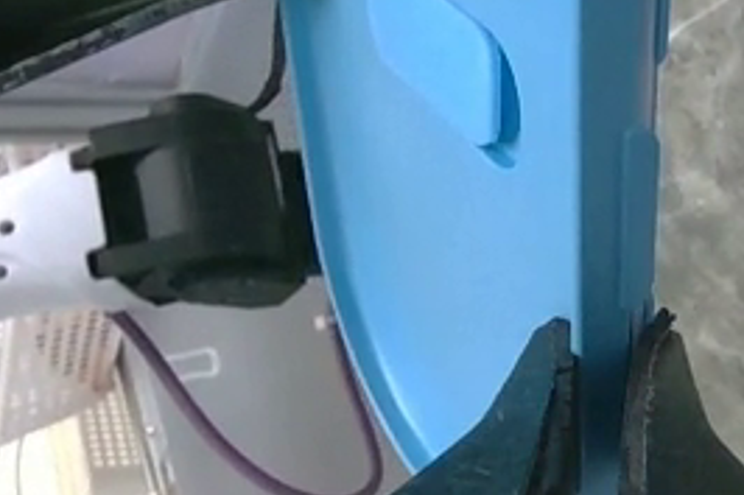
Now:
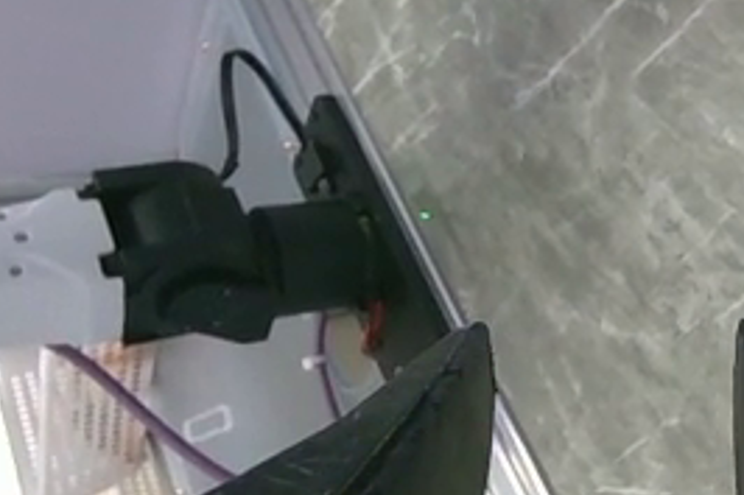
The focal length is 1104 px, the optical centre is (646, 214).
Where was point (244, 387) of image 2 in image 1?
[237, 335]
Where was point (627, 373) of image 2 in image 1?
[727, 395]
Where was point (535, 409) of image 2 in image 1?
hidden
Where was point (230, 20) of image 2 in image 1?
out of view
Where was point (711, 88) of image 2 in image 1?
out of view
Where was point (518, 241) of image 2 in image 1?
hidden
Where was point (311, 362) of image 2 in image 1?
[324, 321]
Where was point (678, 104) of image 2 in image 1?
out of view
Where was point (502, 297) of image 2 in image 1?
hidden
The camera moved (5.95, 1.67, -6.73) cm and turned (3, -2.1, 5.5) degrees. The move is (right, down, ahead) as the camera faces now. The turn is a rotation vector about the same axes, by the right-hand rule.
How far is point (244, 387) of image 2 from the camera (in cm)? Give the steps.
In image 1: (237, 335)
Lens distortion: small
Without the rotation = (237, 335) rotated by (-3, 2.1, -5.5) degrees = (295, 429)
Shift in x = 295 - 244 = 51 px
Pixels from centre = 295 - 646 = -351 px
Depth = (focal length * move right - pixels from centre * move ahead) / shift = (1104 * 5.95 - (-351) * (-6.73)) / 51 = (6568.8 - 2362.23) / 51 = 4206.57 / 51 = 82.5 cm
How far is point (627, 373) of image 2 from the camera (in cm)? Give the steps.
In image 1: (727, 395)
Lens distortion: small
Without the rotation = (727, 395) rotated by (-3, 2.1, -5.5) degrees = (789, 445)
Shift in x = 789 - 627 = 162 px
Pixels from centre = 789 - 646 = 143 px
Depth = (focal length * move right - pixels from centre * move ahead) / shift = (1104 * 5.95 - 143 * (-6.73)) / 162 = (6568.8 - (-962.39)) / 162 = 7531.19 / 162 = 46.5 cm
